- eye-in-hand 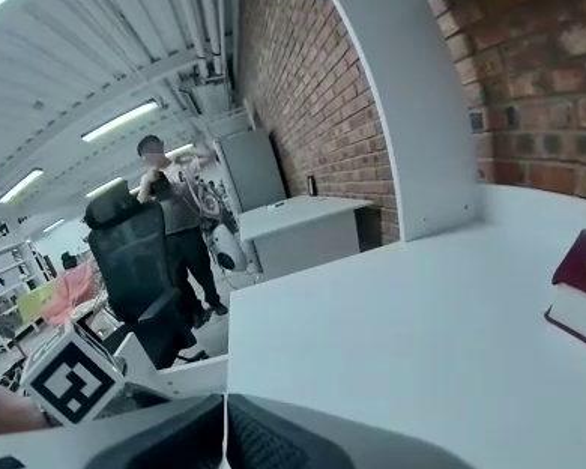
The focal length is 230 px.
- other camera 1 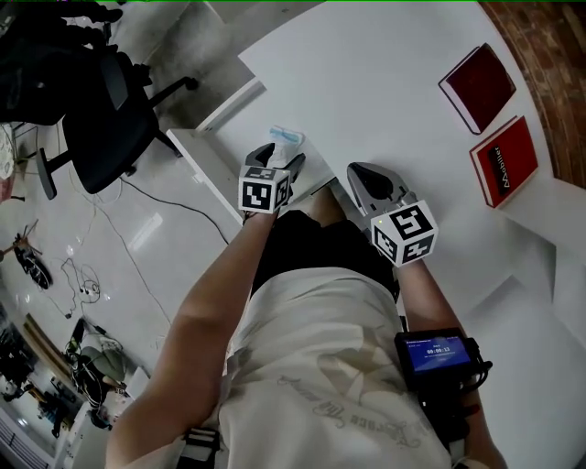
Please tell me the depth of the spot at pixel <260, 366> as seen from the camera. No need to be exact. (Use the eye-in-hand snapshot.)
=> 21cm
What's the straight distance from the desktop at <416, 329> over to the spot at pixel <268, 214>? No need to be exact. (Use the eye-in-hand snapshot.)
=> 131cm
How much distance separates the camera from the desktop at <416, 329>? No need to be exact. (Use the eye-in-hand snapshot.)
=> 23cm
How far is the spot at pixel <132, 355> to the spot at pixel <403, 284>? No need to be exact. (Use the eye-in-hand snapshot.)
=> 50cm
